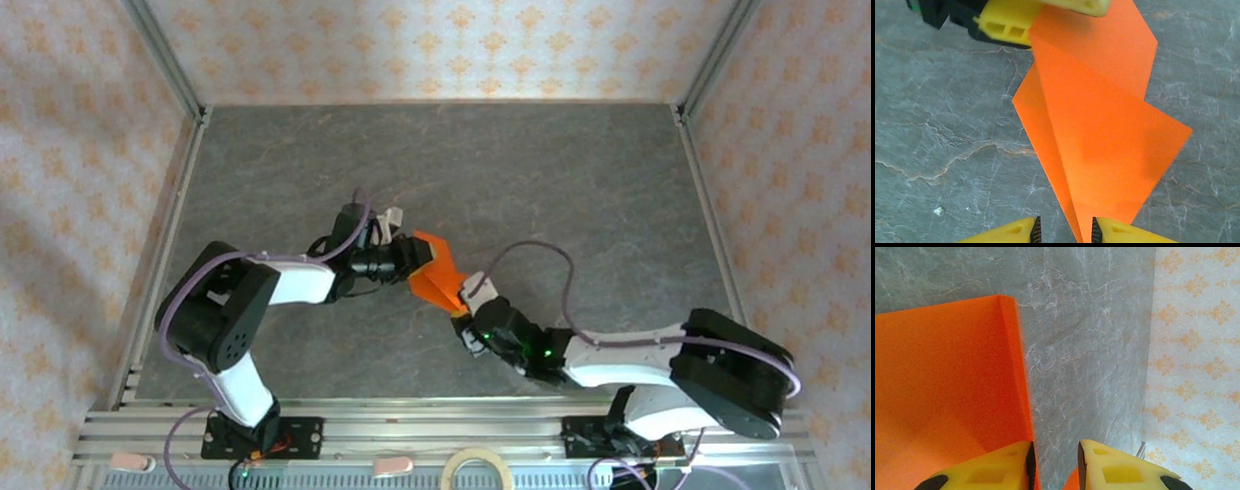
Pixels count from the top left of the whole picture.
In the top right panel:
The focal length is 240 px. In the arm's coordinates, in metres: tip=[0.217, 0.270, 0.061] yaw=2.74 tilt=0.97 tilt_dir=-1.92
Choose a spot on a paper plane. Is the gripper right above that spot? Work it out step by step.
Paper plane: pixel (1100, 129)
Where the gripper would land: (1073, 242)
Error right in the picture ≈ 0.017 m
Error up in the picture ≈ 0.046 m
Picture right, in the arm's axes = (cos(yaw), sin(yaw)) = (cos(2.74), sin(2.74)) = (-0.920, 0.391)
Picture up, in the arm's axes = (-sin(yaw), cos(yaw)) = (-0.391, -0.920)
Move = error right · picture right + error up · picture up = 0.017 · (-0.920, 0.391) + 0.046 · (-0.391, -0.920) = (-0.034, -0.036) m
Target = tip + move = (0.217, 0.270) + (-0.034, -0.036) = (0.183, 0.234) m
Length of the move = √((-0.034)² + (-0.036)²) = 0.050 m
Lined up (within 0.02 m)? 0.050 ≥ 0.02, so no
